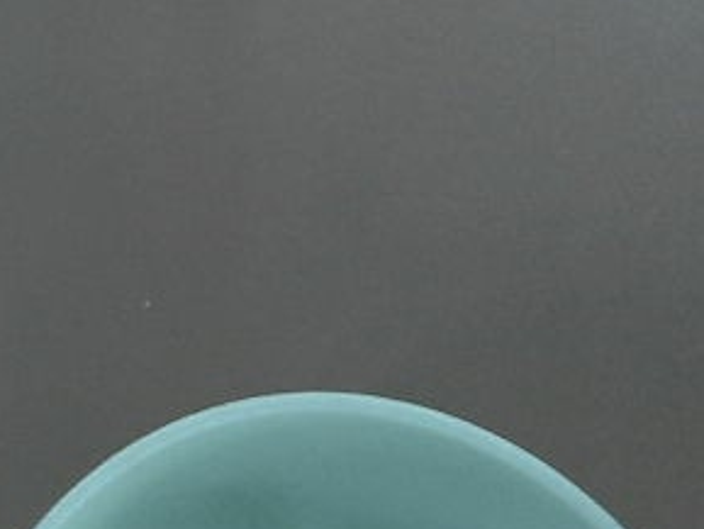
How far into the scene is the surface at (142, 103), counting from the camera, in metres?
0.272 metres.
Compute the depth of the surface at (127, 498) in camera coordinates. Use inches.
8.3 inches.
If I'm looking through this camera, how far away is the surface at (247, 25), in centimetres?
27.2 centimetres.
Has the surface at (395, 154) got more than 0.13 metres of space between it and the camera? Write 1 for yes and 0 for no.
1
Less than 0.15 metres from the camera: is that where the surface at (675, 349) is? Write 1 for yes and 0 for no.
0
